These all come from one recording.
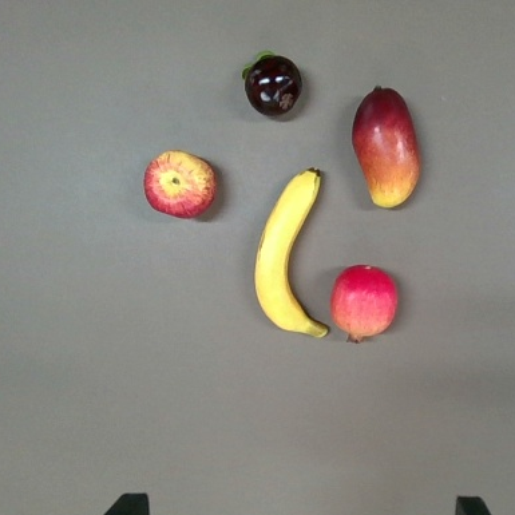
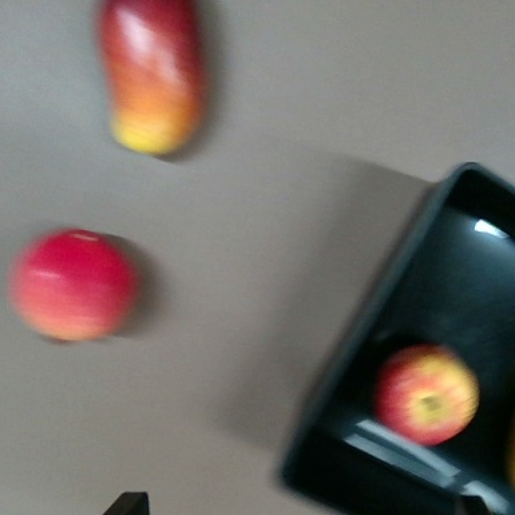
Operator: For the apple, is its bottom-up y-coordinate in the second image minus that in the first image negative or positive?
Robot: Negative.
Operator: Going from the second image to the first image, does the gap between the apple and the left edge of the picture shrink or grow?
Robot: Shrink.
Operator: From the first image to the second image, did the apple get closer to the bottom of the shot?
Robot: Yes.
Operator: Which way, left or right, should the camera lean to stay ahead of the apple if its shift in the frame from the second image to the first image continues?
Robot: Left.
